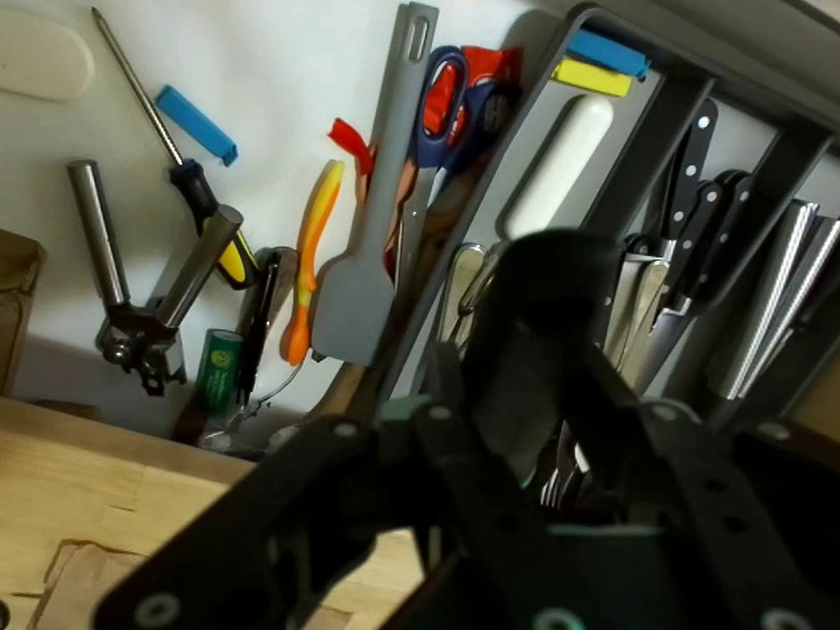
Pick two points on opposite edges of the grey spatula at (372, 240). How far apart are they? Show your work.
True span ≈ 22.1 cm
Edges: (336, 357), (425, 70)
Apparent span = √((425 − 336)² + (357 − 70)²) = 300 px
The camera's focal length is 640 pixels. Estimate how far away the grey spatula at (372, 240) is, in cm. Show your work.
Distance from the camera = focal length × true span / apparent span = 640 × 22.1 / 300 = 47.1 cm
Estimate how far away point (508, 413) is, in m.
0.155
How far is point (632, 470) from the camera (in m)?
0.125
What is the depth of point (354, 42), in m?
0.422
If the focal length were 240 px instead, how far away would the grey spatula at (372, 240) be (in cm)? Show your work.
Distance from the camera = focal length × true span / apparent span = 240 × 22.1 / 300 = 17.7 cm
